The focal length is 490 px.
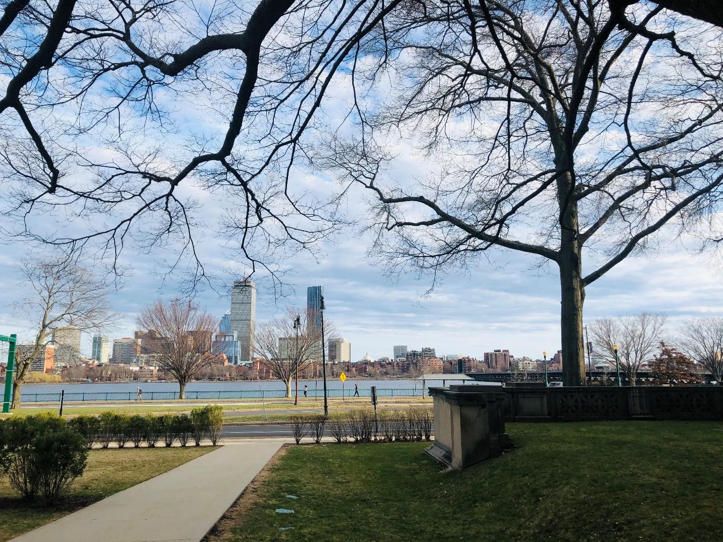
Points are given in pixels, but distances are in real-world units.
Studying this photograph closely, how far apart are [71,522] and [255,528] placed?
265 cm

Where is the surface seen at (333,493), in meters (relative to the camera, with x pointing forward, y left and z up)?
(9.16, 0.52, -4.11)

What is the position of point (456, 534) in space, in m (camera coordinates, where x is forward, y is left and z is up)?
(6.79, -1.31, -3.62)

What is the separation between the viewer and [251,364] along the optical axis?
249ft

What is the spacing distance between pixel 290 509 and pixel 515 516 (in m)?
3.42

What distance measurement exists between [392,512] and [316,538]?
201 centimetres

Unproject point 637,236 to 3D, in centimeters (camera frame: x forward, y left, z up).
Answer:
(1569, -874, 110)

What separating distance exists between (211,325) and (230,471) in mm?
41300

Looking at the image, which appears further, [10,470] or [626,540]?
[10,470]

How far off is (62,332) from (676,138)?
4051cm

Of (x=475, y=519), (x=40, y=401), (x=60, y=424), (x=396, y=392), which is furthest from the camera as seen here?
(x=396, y=392)

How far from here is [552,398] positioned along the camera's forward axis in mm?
13344

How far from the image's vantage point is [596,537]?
5773 mm

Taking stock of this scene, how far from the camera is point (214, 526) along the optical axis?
21.8 ft

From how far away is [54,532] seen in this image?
6.40 meters

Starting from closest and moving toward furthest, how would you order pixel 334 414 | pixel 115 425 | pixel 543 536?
1. pixel 543 536
2. pixel 115 425
3. pixel 334 414

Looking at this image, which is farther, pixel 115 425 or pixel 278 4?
pixel 115 425

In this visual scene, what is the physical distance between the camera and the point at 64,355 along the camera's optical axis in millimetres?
38344

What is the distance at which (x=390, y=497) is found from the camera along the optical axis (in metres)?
9.03

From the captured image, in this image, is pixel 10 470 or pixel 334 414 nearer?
pixel 10 470

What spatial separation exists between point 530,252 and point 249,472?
12344mm

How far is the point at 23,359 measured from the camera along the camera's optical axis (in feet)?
119

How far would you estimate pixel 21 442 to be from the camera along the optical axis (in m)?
8.30
